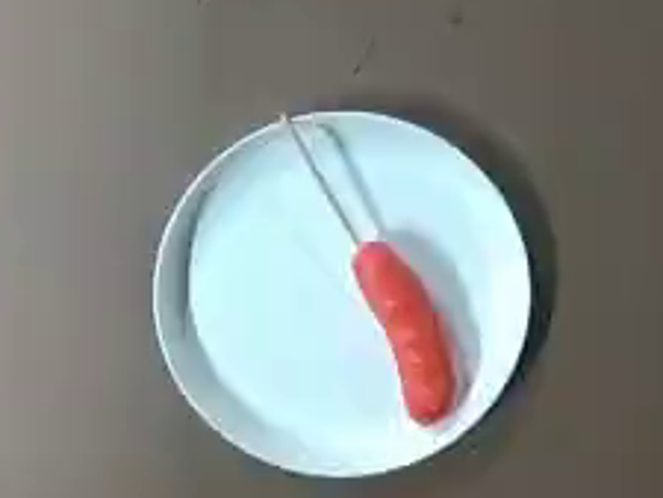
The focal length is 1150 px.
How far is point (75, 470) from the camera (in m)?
0.60
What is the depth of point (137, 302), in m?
0.58
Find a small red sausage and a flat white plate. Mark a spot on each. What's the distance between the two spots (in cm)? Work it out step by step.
Small red sausage: at (405, 325), depth ≈ 54.7 cm
Flat white plate: at (257, 352), depth ≈ 57.9 cm
Gap in the image plane ≈ 7.1 cm
Depth gap = 57.9 - 54.7 = 3.2 cm
Distance = √(gap in the image plane² + depth gap²) = √(7.1² + 3.2²) = 7.8 cm
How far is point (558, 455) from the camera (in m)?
0.58
